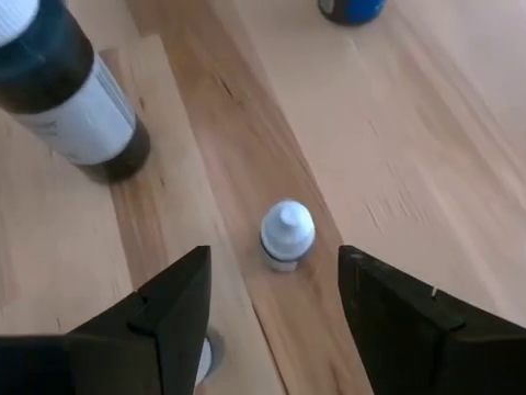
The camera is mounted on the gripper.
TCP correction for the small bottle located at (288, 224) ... 0.003 m right, 0.011 m up
